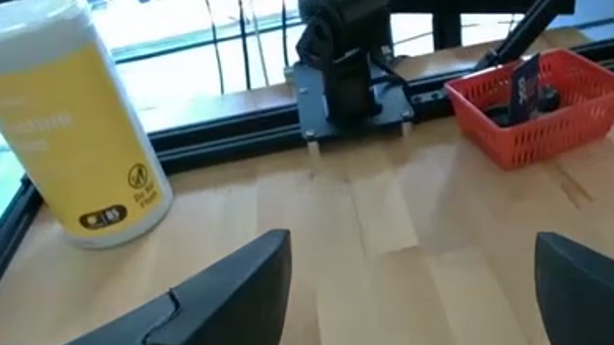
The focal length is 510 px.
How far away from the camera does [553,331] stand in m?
0.092

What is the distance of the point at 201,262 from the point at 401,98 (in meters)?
0.286

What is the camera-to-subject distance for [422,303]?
0.380 metres

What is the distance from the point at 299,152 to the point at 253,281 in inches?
19.58

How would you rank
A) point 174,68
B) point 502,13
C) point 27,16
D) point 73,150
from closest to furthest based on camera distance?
point 27,16 → point 73,150 → point 502,13 → point 174,68

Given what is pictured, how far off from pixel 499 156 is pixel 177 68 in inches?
108.87

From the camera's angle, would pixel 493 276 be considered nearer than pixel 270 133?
Yes

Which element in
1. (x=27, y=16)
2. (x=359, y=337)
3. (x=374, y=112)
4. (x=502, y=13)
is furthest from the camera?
(x=502, y=13)

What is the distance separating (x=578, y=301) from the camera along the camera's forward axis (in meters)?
0.082

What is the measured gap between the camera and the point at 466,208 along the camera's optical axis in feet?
1.477

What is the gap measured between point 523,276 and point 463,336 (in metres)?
0.073

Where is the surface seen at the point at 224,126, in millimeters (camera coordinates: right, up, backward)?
(-96, 55, -624)

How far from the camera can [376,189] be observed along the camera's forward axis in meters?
0.499

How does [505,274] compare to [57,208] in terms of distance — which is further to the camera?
[57,208]

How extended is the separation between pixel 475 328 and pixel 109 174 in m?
0.334

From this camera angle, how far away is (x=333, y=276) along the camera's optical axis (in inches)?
16.52

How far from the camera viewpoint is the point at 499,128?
449 mm

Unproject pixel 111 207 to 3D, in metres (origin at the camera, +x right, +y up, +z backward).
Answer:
(-0.176, -0.031, -0.486)

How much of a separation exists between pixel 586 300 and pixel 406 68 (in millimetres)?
644

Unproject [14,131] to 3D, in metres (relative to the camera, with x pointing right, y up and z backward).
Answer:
(-0.230, 0.033, -0.430)

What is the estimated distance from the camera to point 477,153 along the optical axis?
0.511 meters

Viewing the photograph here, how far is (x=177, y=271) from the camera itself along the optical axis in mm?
464

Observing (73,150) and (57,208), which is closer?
(73,150)
